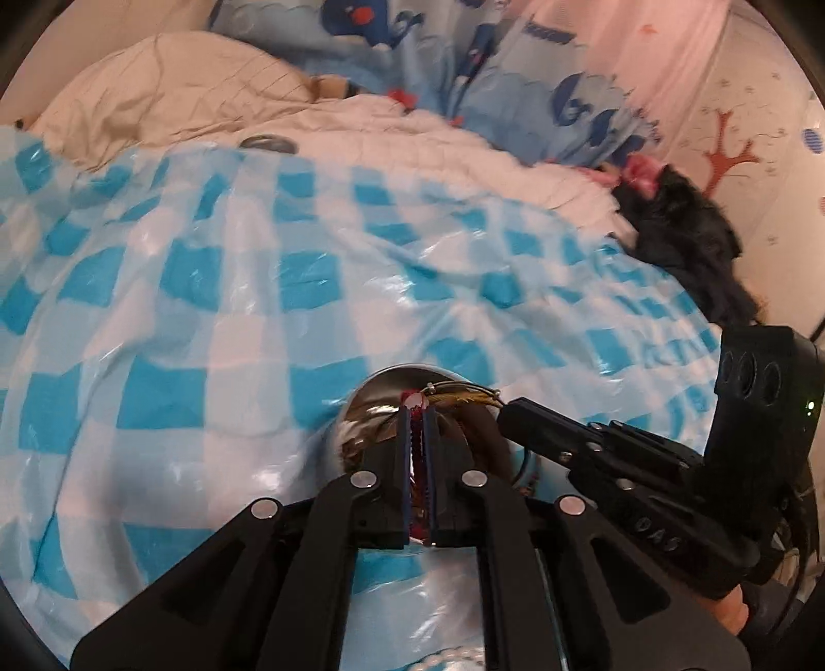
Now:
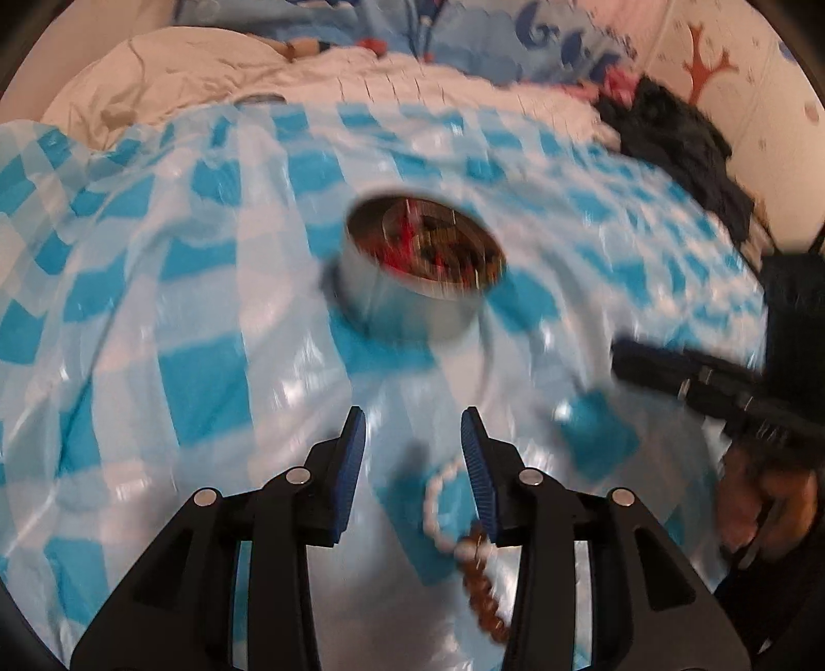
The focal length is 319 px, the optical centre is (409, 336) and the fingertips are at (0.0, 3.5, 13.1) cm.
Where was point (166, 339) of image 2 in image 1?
[128, 505]
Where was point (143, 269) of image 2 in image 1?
[98, 402]
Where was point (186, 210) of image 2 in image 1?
[150, 324]
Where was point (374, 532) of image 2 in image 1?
out of view
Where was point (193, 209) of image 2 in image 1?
[159, 320]
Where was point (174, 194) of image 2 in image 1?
[141, 290]
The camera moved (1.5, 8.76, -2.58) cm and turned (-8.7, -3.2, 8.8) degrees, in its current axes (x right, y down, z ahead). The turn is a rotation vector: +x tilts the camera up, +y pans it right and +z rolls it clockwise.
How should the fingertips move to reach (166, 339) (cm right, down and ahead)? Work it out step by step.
Match in image 1: (128, 505)
Lens distortion: too large to triangulate
Depth by eye ≈ 14.0 cm
Right of the camera ≈ -13.7 cm
Down from the camera ≈ 0.2 cm
From the fingertips = (right, down, depth) - fingertips = (-13.7, 0.2, 14.0) - (0.0, 3.5, 13.1) = (-13.7, -3.3, 0.9) cm
Between the fingers? no
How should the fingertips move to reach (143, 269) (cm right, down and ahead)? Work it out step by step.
Match in image 1: (98, 402)
Lens distortion: too large to triangulate
Depth by eye ≈ 15.0 cm
Right of the camera ≈ -17.5 cm
Down from the camera ≈ -4.4 cm
From the fingertips = (right, down, depth) - fingertips = (-17.5, -4.4, 15.0) - (0.0, 3.5, 13.1) = (-17.5, -7.9, 1.9) cm
Between the fingers? no
